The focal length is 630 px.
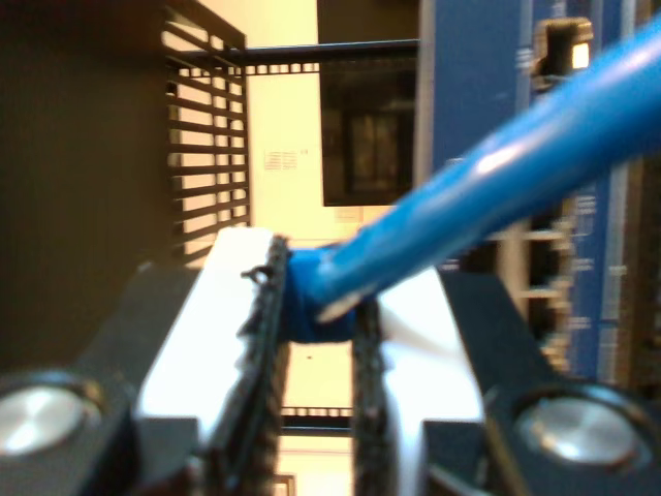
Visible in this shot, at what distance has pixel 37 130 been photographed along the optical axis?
0.244 metres

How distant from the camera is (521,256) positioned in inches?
6.04

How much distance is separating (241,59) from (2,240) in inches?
12.99

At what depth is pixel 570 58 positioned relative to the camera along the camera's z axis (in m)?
0.144

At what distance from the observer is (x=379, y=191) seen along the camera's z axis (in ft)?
7.676

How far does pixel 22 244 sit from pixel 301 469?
9.226ft

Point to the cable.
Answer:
(496, 180)

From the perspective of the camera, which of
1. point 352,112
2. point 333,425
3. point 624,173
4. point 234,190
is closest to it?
point 624,173

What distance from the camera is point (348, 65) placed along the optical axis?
80.1 centimetres

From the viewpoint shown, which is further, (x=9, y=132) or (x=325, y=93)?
(x=325, y=93)

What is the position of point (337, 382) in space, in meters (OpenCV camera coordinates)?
(-0.003, 0.530, 2.437)

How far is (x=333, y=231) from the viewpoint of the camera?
93.62 inches

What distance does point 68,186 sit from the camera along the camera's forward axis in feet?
0.875

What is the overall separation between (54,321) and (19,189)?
2.24 inches

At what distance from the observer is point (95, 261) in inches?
11.39

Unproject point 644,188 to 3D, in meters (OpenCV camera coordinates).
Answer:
(0.068, -0.013, 0.140)

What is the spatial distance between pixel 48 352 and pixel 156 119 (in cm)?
15.0
